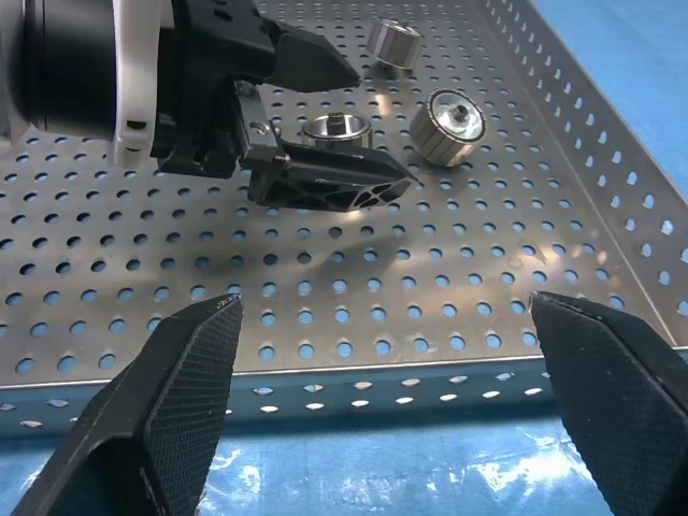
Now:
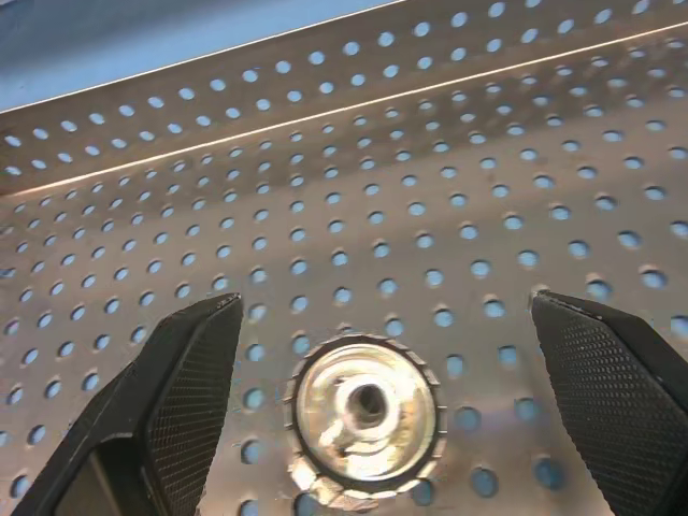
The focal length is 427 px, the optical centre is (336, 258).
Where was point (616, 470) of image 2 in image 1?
on the gripper
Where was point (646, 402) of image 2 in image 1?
on the gripper
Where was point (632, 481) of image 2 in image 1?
on the gripper
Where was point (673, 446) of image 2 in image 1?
on the gripper
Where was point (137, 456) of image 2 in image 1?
on the gripper
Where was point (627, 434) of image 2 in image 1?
on the gripper
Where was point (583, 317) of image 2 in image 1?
on the gripper
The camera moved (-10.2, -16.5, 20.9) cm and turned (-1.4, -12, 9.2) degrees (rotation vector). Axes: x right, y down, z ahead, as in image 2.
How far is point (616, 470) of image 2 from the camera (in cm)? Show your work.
Same point in image 1: it moves with the camera, so can't triangulate
Estimated depth ≈ 7.2 cm
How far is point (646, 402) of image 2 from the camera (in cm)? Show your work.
Same point in image 1: it moves with the camera, so can't triangulate
Estimated depth ≈ 6.6 cm
